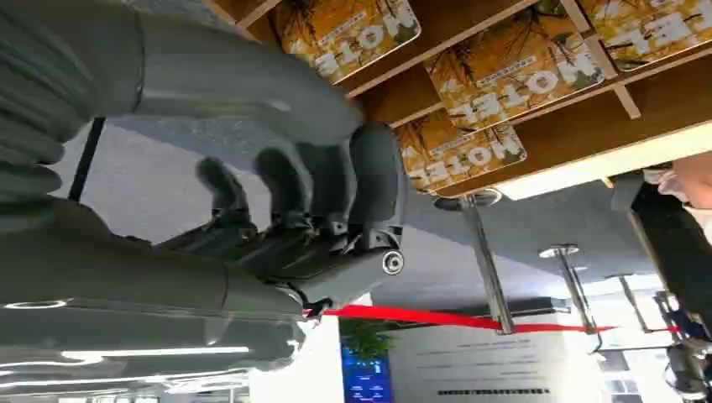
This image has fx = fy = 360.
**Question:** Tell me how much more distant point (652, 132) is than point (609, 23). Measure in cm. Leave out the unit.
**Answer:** 3.2

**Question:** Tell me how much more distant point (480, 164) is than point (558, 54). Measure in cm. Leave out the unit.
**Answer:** 3.1

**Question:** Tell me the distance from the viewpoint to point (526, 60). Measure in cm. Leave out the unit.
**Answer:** 15.4

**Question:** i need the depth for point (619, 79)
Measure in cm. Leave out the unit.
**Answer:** 16.1

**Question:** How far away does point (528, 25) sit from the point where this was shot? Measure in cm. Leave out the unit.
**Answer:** 15.3

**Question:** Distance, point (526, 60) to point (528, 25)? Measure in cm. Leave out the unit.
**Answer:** 1.5

